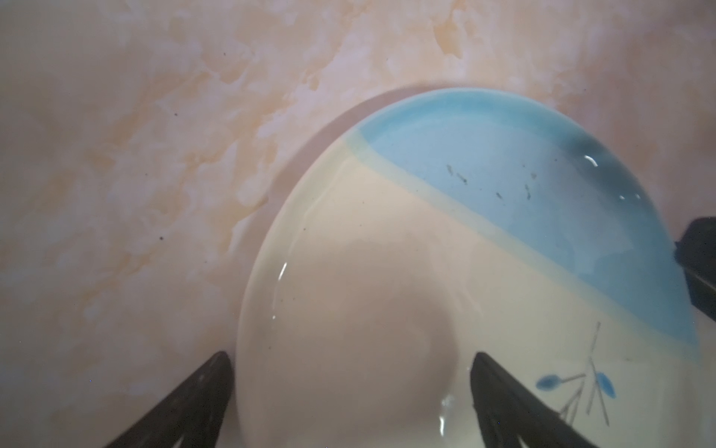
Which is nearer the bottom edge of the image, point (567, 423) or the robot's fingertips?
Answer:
Point (567, 423)
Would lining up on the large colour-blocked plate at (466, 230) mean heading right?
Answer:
Yep
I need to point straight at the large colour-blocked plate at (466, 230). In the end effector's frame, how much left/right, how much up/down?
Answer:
6 cm right, 3 cm up
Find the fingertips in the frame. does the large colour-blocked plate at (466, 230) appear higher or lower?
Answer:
Higher
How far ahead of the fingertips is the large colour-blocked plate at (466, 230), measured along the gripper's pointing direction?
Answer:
Approx. 4 cm
